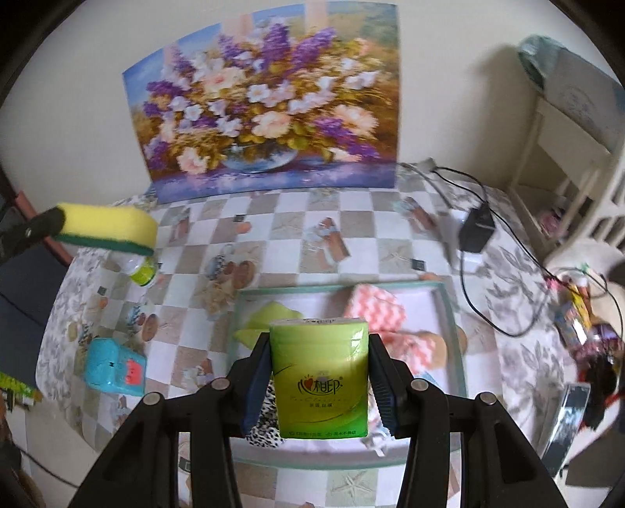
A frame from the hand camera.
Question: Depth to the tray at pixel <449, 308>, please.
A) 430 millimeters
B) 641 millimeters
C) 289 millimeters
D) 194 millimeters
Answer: C)

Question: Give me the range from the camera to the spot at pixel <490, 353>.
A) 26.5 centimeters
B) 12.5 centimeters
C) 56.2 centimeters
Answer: A)

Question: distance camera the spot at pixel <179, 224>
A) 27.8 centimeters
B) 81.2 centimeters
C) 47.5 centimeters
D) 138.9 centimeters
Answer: C)

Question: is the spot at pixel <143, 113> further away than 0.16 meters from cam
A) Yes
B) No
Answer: A)

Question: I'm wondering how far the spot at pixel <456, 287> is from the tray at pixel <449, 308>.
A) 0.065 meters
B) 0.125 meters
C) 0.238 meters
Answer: A)

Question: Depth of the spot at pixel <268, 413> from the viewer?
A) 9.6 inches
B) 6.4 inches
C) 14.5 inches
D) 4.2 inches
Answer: A)

